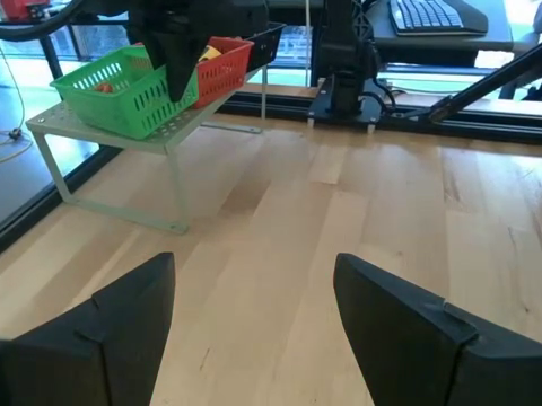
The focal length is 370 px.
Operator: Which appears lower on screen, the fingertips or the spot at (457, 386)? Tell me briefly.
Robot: In the picture, the spot at (457, 386) appears lower than the fingertips.
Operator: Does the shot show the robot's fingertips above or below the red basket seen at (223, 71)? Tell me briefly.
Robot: The robot's fingertips appear below the red basket seen at (223, 71) in the shot.
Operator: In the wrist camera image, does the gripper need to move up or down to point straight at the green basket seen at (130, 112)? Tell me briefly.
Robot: It has to go up to point at the green basket seen at (130, 112).
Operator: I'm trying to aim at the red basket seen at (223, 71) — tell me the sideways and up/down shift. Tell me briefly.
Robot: It needs 0.3 inches left and 2.3 inches up.
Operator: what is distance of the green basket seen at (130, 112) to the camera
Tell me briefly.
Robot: Somewhere near 14.3 inches.
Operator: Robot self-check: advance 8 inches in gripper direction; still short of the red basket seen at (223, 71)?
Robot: Yes
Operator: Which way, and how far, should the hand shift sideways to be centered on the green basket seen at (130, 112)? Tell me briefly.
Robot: Maybe 4.0 inches left.
